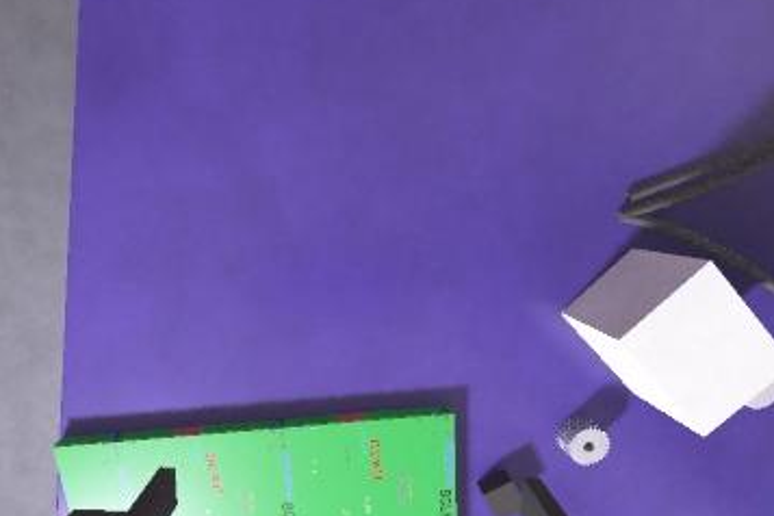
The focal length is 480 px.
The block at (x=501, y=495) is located 18.8 cm from the end effector's fingertips.
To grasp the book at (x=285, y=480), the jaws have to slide left.
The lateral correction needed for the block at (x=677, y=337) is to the right.
